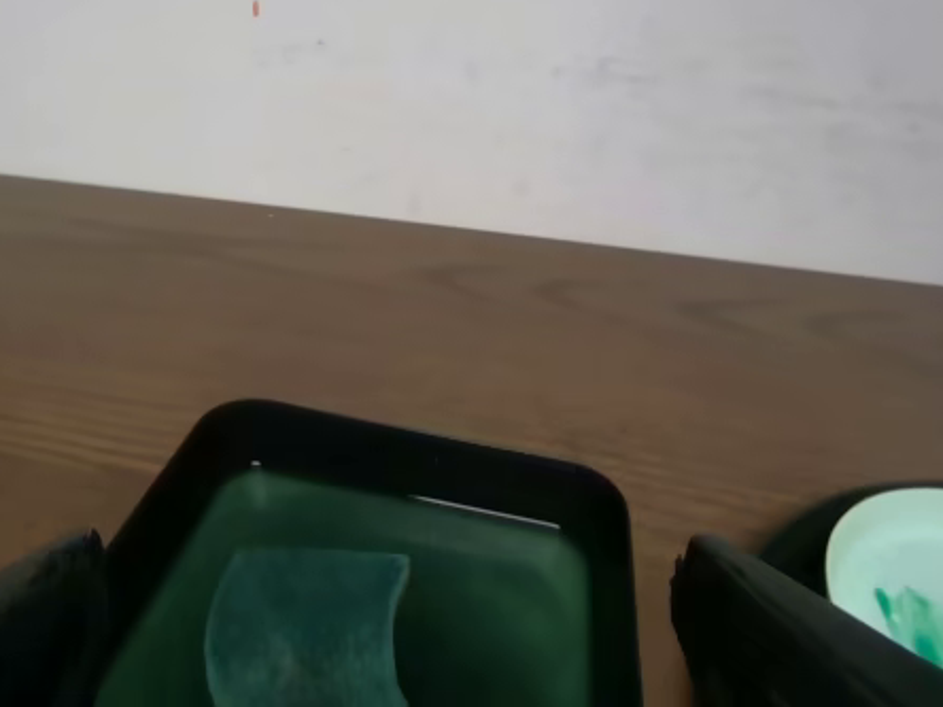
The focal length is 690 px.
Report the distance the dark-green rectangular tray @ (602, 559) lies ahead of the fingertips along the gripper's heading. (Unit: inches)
Roughly 6 in ahead of the tips.

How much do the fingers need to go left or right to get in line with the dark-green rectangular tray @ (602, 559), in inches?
Just about 3 in right.

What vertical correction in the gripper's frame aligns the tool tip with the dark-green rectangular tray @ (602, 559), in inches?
Move 6 in down.

